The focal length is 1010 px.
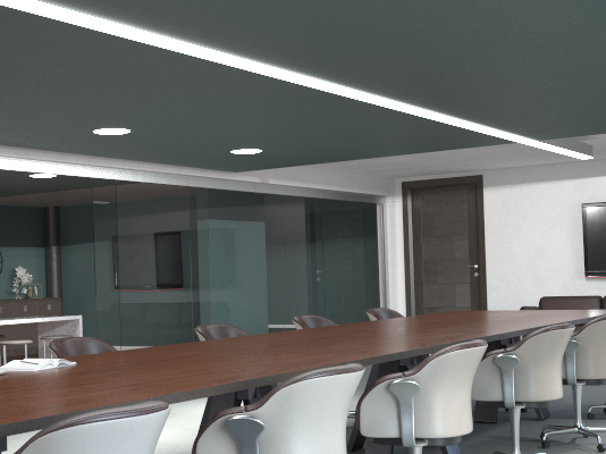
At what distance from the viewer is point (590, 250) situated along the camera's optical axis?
36.9 feet

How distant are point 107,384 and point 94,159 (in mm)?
4943

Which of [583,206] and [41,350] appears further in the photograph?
[583,206]

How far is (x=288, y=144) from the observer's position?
7.69 m

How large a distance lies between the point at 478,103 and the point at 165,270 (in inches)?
142

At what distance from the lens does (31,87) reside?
16.6 feet

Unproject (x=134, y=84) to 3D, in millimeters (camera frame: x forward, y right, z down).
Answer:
(5085, -855, -722)

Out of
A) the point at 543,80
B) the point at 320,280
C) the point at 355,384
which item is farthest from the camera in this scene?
the point at 320,280

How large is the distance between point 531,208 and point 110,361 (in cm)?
835

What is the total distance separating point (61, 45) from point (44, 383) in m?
1.56

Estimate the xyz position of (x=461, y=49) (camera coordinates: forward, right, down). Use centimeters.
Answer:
(463, 71, -80)

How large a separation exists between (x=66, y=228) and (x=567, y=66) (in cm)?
1150

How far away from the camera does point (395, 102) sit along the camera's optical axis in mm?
5945

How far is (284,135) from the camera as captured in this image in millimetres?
7185

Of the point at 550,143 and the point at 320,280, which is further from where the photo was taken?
the point at 320,280

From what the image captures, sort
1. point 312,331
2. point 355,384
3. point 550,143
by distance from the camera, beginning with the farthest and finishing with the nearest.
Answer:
point 550,143
point 312,331
point 355,384

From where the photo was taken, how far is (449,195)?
12.3 m

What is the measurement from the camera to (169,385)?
123 inches

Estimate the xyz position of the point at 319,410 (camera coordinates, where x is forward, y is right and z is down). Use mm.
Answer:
(2981, 48, 545)

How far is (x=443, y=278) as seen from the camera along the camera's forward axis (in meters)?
12.3

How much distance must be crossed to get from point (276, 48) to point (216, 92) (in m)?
1.04

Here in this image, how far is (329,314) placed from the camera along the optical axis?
11204 millimetres

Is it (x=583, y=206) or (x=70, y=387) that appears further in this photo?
(x=583, y=206)
